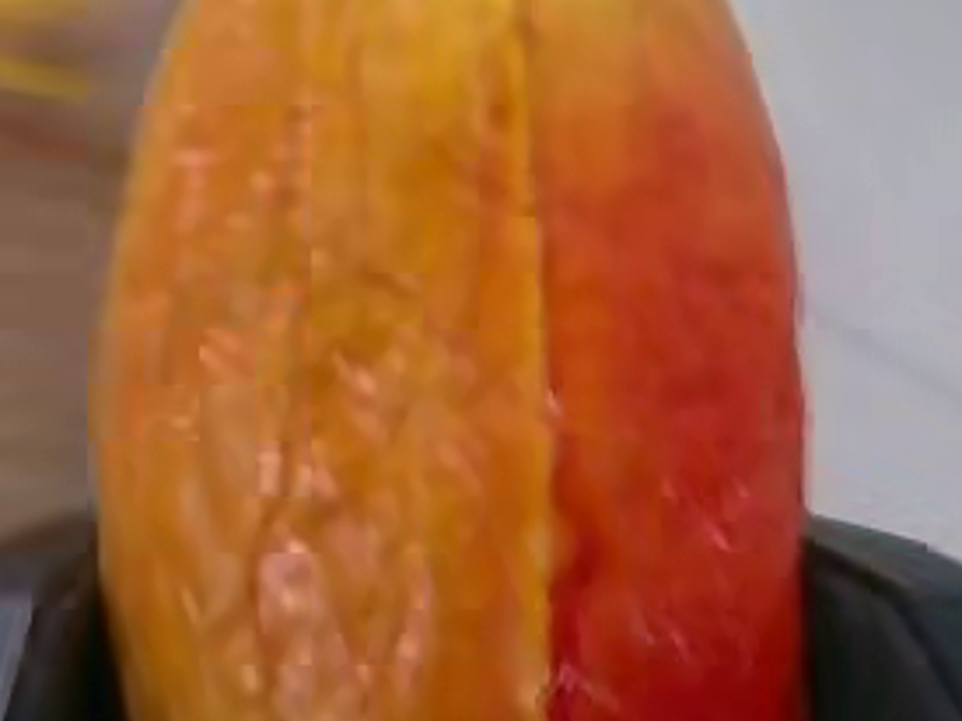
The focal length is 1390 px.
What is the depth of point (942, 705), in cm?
6.6
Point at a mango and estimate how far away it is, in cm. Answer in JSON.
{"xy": [446, 376], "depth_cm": 6.9}
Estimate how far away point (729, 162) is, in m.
0.08
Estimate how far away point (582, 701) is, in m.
0.07
